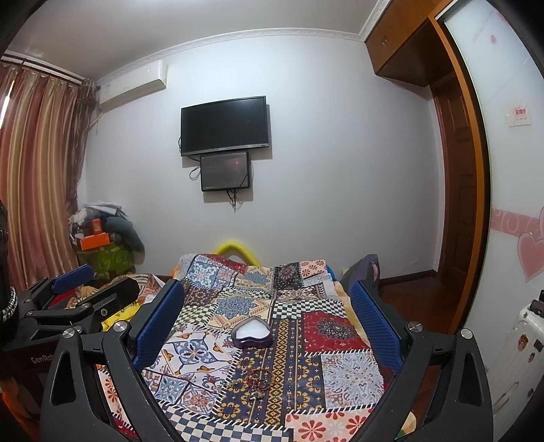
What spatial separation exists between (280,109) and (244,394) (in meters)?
1.788

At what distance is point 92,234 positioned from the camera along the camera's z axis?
1.307 metres

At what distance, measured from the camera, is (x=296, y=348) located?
1.384 ft

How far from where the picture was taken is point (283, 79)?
1.498 m

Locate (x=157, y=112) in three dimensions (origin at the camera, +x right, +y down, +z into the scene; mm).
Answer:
(-1019, -1061, 1590)

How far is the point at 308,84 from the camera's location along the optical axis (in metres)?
1.493

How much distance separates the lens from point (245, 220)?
5.619 ft

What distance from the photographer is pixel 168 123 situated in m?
1.605

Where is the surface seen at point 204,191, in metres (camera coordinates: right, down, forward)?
(-0.508, -0.279, 1.692)

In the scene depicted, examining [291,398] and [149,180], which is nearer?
[291,398]

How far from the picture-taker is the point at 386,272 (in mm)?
1738

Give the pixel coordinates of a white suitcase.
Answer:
(520, 343)

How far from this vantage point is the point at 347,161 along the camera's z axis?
1.586m

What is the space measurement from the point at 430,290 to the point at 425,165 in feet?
3.984

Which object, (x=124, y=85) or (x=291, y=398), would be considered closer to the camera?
(x=291, y=398)

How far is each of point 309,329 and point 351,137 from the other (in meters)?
1.582

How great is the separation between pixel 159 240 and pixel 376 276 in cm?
190.4

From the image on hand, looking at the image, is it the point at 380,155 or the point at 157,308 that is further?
the point at 380,155
